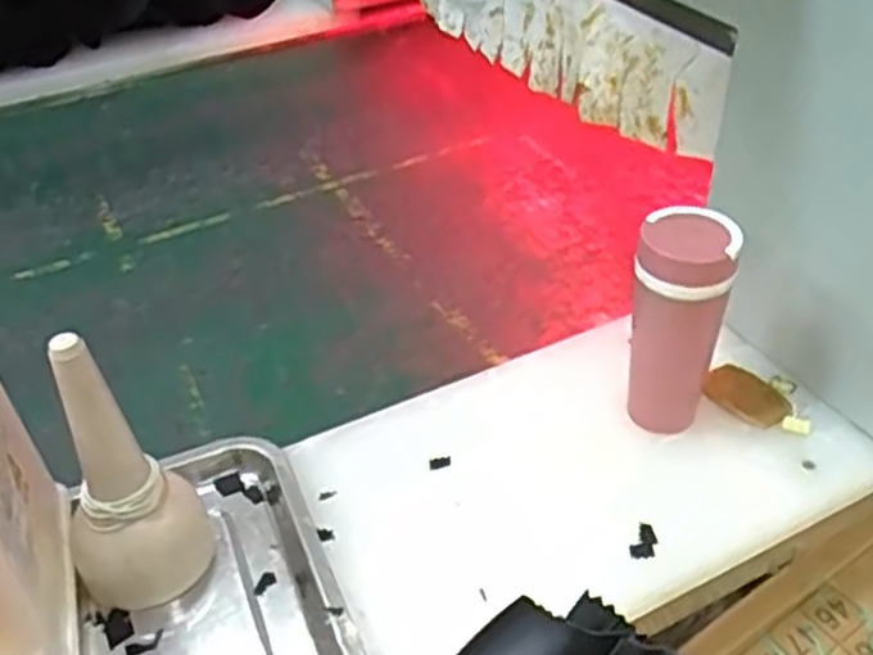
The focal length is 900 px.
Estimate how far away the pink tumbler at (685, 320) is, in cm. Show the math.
Edge pixels: (698, 206), (647, 430)
True size: about 16.6 cm
Size in pixels = sqrt((698 - 647)^2 + (430 - 206)^2) = 230 px
Distance from the camera = focal length * true size / size in pixels = 900 * 16.6 / 230 = 65.0 cm
